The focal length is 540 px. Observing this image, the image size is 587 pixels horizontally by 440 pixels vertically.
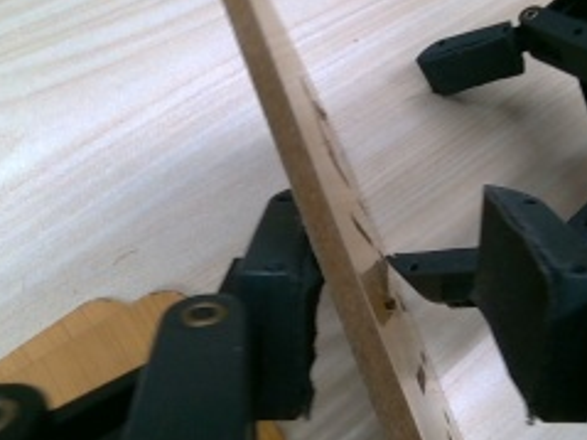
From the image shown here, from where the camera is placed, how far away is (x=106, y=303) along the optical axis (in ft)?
0.611

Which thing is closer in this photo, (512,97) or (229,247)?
(229,247)

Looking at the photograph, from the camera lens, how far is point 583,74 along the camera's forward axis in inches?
7.20

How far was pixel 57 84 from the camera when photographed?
8.36 inches

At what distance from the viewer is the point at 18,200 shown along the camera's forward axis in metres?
0.197

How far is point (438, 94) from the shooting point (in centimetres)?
23.2

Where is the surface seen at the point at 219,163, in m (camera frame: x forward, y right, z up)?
(0.210, -0.028, 0.022)

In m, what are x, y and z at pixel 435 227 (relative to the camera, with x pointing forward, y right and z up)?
(0.212, 0.058, -0.003)

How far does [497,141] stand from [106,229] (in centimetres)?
16.4

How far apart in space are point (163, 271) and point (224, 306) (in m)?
0.126

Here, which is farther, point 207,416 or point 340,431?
point 340,431

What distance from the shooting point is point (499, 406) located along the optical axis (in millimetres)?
192

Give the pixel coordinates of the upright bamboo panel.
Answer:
[332, 188]

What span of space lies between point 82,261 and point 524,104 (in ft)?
0.646

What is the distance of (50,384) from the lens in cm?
17.1

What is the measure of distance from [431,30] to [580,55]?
8.2cm

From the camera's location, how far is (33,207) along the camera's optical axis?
0.197 metres

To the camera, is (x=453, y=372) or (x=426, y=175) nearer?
(x=453, y=372)
